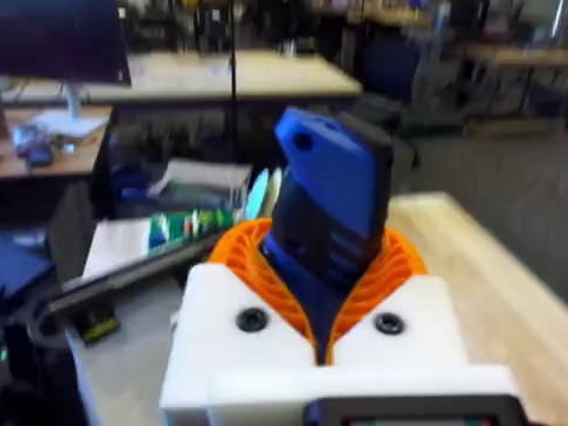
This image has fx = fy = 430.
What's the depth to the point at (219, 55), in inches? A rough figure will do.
~114 inches

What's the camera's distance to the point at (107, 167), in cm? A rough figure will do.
~154 centimeters

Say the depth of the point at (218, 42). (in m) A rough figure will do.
~2.95 meters

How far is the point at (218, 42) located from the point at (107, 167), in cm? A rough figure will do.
~173 centimeters

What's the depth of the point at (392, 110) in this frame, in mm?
~3370 millimeters

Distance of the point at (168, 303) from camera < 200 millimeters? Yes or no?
no

